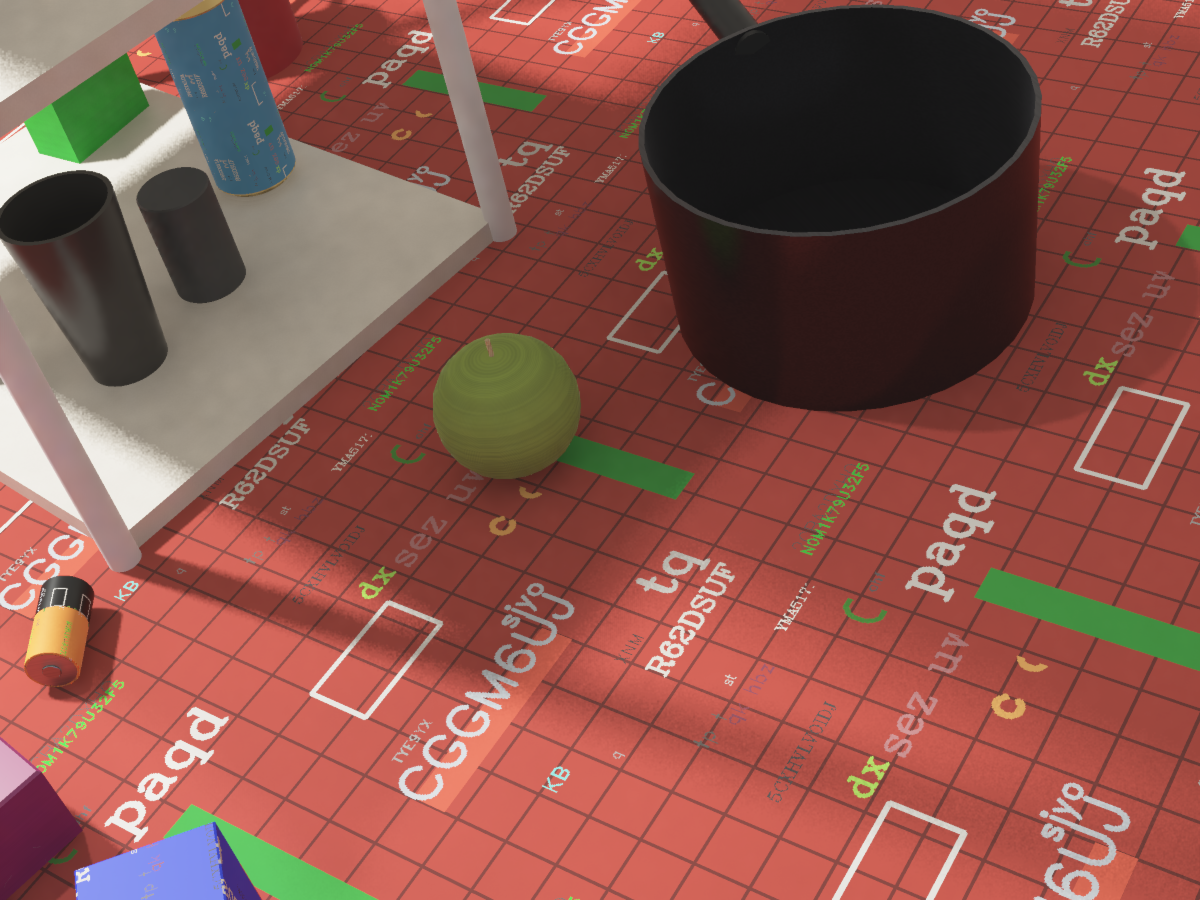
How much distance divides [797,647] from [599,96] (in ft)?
1.58

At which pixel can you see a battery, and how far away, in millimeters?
(59, 631), 812 millimeters

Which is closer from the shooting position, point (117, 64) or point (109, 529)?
point (109, 529)

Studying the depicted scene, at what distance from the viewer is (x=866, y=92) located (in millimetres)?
946

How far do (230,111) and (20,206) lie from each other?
158 mm

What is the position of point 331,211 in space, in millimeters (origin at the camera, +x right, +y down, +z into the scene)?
(-165, -147, 1042)

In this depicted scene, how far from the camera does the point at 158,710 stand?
0.80m

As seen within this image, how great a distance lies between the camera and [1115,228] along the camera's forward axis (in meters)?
0.92

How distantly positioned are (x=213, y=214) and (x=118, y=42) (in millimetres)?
212

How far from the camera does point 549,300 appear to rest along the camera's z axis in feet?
3.17

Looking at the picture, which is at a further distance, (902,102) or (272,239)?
(272,239)

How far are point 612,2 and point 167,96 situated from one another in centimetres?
31.7

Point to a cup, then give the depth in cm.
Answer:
(86, 273), 89.4 cm

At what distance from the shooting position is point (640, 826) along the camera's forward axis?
0.71m

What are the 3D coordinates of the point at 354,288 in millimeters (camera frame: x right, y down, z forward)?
(-142, -94, 982)

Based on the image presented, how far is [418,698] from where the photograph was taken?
77.5 cm

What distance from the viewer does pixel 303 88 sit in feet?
3.87

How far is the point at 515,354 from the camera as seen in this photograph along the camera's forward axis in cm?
83.1
